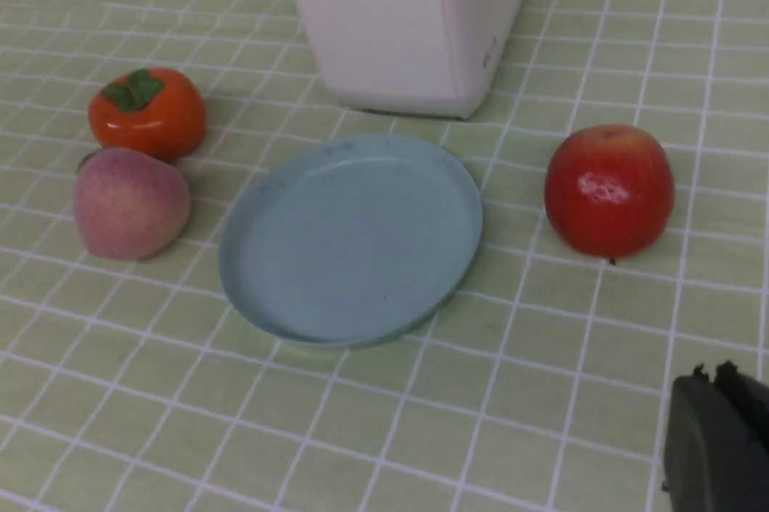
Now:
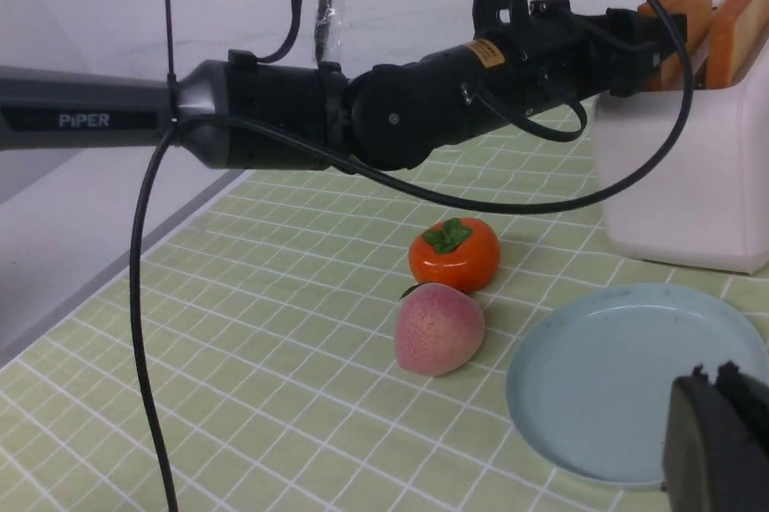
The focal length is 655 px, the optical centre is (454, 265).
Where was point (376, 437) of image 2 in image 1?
[71, 337]
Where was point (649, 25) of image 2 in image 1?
moved
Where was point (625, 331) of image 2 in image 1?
[347, 188]
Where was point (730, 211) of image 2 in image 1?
[438, 50]
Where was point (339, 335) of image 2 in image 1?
[13, 225]
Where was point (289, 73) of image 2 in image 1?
moved
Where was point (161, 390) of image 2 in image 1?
out of view
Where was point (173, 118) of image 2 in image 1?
moved
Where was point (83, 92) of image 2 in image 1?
moved
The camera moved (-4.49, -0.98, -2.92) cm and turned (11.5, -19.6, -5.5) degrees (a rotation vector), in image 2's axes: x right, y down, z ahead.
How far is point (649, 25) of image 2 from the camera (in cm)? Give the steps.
In image 1: it moved, so can't triangulate
Estimated depth ~ 42.8 cm
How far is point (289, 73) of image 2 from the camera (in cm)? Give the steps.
In image 1: it moved, so can't triangulate
Estimated depth ~ 36.9 cm
